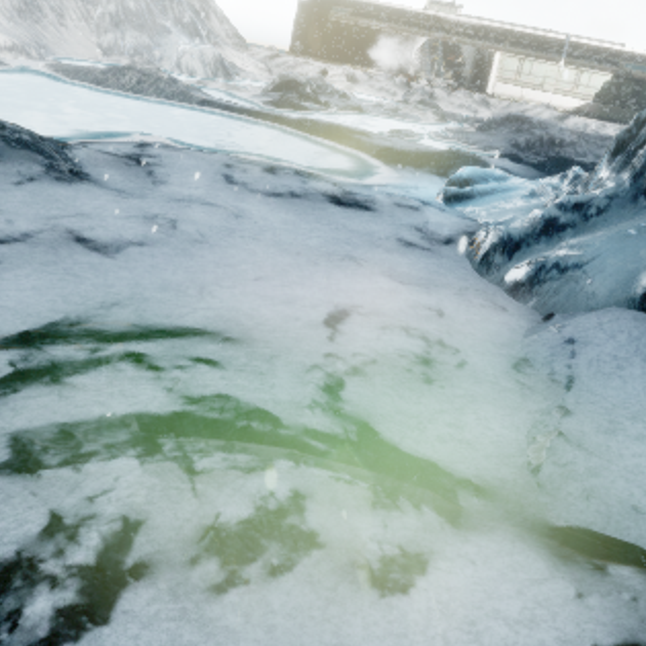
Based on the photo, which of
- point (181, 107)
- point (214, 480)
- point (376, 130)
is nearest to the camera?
point (214, 480)

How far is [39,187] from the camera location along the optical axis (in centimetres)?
1046

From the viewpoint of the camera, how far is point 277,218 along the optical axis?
11705mm

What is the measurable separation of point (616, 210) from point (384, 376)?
5.73 m

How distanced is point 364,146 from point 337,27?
26039 mm

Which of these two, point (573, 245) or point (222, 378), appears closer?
point (222, 378)

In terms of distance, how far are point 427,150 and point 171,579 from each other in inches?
684

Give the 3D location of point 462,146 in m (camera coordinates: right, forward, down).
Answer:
(5.58, 25.13, -7.09)

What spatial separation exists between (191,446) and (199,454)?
112 mm

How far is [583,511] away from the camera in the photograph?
5.24m

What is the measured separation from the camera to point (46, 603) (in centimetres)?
358

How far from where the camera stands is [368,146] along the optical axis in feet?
66.0

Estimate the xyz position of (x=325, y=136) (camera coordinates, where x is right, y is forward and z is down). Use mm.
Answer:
(82, 20846, -6181)

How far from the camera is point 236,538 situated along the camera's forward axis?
4.13 m

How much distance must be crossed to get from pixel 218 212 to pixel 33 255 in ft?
11.7

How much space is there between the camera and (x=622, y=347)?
25.6ft

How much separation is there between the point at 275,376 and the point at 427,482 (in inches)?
70.4

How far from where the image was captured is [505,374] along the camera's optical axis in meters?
7.45

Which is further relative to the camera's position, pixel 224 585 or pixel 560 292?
pixel 560 292

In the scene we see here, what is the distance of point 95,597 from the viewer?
3.67 metres

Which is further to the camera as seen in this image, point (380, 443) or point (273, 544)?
point (380, 443)

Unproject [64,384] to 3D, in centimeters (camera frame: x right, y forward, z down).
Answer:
(-205, 551, 44)

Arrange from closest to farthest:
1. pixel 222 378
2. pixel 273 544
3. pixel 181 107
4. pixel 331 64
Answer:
pixel 273 544, pixel 222 378, pixel 181 107, pixel 331 64
